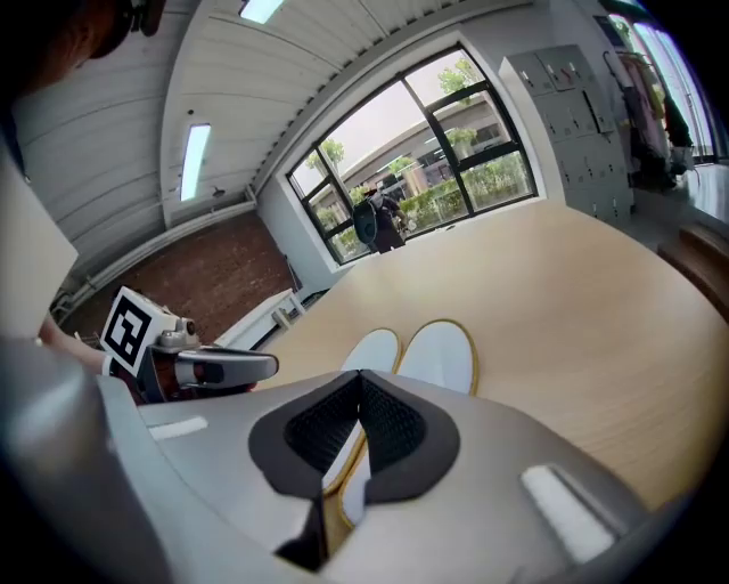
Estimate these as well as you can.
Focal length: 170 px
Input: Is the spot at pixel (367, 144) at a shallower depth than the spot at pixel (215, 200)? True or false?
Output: True
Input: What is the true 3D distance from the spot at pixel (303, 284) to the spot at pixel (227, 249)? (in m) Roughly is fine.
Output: 1.8 m
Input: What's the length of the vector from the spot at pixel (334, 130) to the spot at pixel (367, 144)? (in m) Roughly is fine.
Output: 0.6 m
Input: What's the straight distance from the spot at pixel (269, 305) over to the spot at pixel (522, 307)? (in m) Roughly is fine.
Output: 1.7 m
